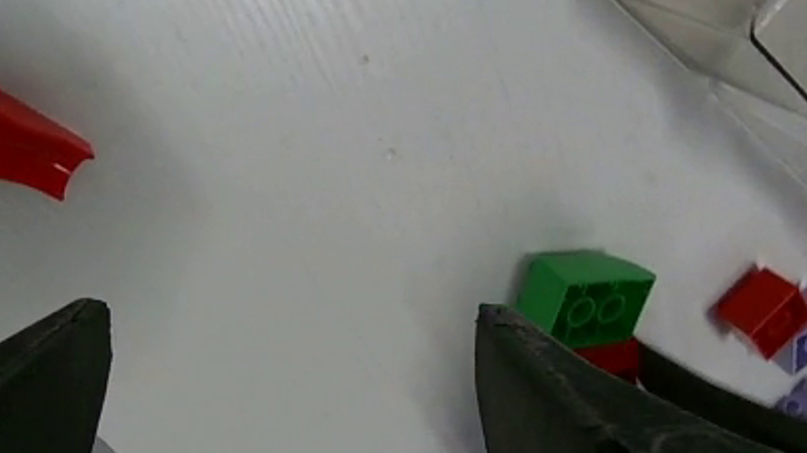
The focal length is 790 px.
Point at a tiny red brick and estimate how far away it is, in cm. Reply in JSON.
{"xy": [763, 309], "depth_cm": 36.4}
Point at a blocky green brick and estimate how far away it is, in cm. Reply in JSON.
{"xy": [584, 294], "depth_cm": 30.1}
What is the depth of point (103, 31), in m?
0.203
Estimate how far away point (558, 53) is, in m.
0.266
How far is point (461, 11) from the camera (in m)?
0.243
